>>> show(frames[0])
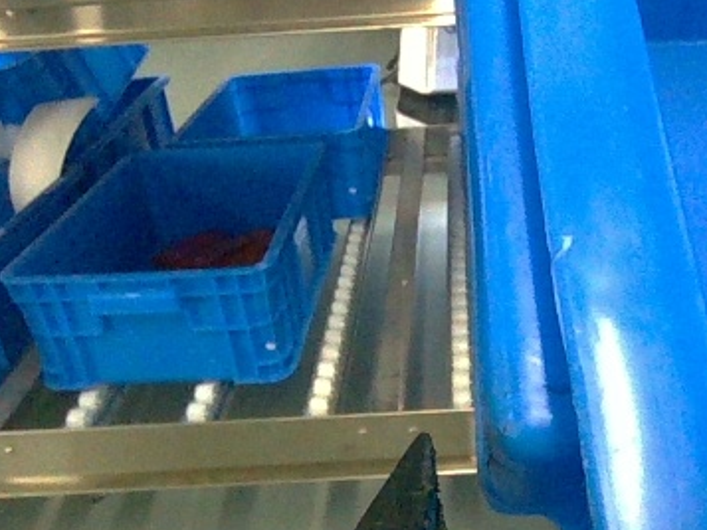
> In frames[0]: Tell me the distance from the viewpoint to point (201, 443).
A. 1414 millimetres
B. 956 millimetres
B
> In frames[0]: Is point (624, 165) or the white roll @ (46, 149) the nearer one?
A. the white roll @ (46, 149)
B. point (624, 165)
B
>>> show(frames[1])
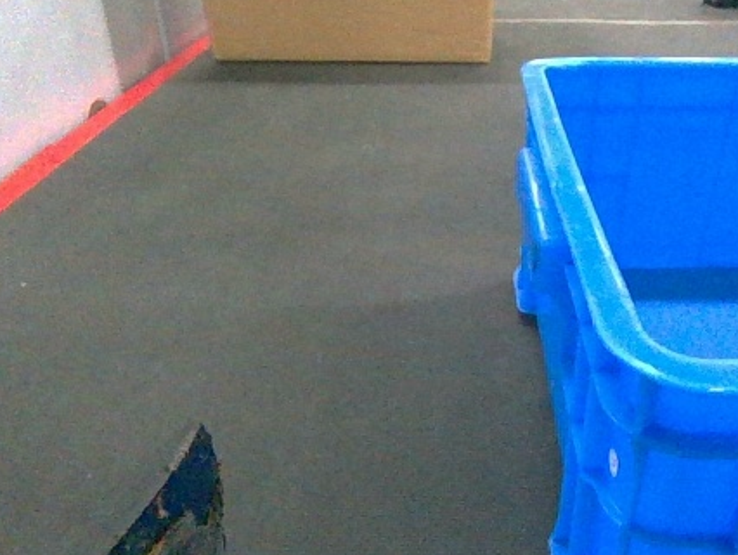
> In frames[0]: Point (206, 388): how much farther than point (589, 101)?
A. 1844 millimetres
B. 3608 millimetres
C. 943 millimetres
C
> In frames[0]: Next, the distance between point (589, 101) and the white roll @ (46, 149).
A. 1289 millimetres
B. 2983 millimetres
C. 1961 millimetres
A
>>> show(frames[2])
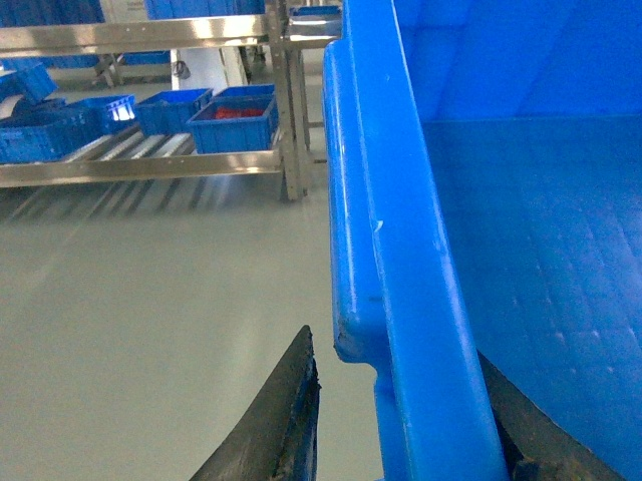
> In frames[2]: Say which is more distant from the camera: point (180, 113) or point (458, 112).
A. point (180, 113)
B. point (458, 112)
A
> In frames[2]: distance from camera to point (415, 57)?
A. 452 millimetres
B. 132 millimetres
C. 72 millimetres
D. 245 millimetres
D
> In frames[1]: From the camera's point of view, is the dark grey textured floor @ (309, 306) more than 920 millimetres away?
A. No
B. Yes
A
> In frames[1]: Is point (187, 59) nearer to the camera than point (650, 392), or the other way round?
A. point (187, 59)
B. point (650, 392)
B
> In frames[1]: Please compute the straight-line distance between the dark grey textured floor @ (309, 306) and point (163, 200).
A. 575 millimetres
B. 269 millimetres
B
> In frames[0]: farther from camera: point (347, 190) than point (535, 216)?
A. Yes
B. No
A
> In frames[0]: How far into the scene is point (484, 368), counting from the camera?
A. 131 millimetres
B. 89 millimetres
B
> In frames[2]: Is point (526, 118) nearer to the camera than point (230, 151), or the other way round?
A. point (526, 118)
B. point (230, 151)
A
